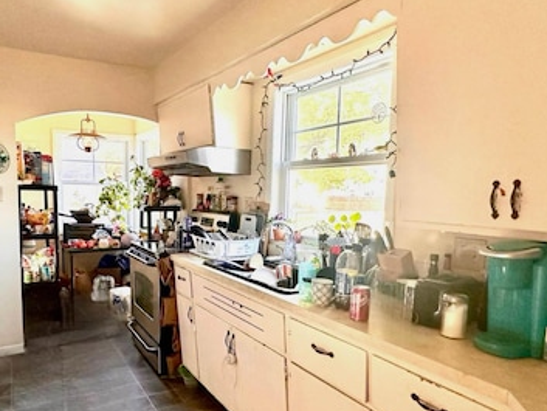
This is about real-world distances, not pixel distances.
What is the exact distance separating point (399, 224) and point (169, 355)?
2.01 meters

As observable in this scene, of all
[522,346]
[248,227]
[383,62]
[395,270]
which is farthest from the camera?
[248,227]

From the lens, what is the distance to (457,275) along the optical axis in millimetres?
1594

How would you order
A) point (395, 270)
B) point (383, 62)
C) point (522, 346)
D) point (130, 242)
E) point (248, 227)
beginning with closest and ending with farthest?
point (522, 346), point (395, 270), point (383, 62), point (248, 227), point (130, 242)

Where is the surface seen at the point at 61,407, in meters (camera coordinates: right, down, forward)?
(-1.39, 1.31, 2.27)

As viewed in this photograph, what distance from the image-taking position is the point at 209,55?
270 centimetres

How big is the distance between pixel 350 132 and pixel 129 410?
7.23 ft

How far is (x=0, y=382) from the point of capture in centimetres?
252

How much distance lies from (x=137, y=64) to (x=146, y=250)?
1.74m

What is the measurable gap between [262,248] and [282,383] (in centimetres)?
112

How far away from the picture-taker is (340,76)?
8.00ft

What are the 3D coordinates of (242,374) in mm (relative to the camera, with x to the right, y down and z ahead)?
(-180, 912, 2023)

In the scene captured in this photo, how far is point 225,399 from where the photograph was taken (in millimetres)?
2203

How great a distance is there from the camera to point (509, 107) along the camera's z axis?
1.30 metres

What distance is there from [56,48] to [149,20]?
1024 mm

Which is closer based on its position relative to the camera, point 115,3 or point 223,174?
point 115,3

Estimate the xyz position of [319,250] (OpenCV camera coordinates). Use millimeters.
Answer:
(237, 260, 2208)

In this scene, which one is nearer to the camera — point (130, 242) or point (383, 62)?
point (383, 62)

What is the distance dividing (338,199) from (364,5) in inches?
41.4

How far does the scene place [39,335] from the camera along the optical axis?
3362 mm

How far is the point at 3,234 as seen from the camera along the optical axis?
9.64ft

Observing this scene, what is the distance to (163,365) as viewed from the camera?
9.10ft

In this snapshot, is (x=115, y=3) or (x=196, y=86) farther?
(x=196, y=86)
